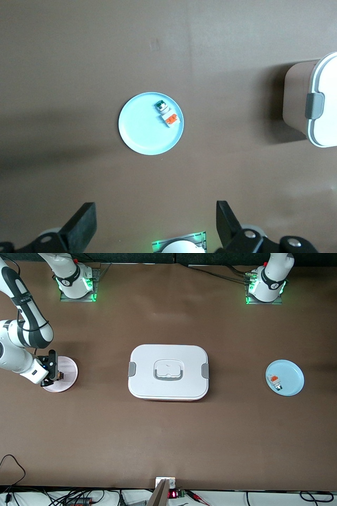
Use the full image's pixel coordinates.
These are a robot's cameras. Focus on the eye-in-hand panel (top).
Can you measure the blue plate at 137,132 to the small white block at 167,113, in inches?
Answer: Somewhere around 4.1 in.
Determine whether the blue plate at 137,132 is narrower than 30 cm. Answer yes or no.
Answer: Yes.
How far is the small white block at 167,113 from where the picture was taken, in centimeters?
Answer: It's roughly 56.6 cm from the lens.
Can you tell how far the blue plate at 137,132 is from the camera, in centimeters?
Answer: The depth is 59.1 cm.
